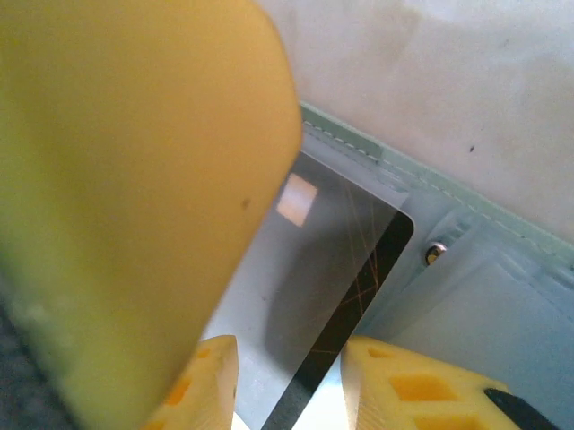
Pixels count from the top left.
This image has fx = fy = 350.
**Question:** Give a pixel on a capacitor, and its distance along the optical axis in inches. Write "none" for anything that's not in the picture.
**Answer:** none

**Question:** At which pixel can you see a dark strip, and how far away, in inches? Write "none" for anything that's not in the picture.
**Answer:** (377,277), 4 inches

